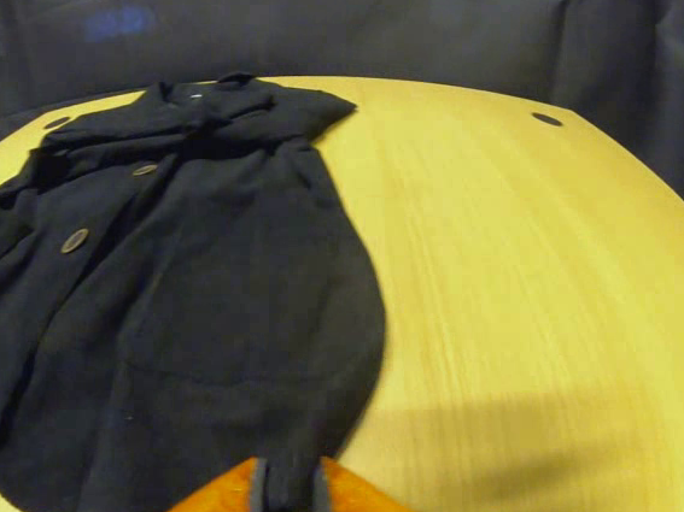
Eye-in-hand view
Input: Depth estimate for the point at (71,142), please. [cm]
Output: About 32.4cm.
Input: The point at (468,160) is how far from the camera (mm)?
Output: About 368mm.
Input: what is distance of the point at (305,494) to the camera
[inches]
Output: About 4.4in.
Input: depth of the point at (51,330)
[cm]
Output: About 16.2cm.
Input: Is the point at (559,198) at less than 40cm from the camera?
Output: Yes.
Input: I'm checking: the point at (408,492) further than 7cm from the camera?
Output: Yes.
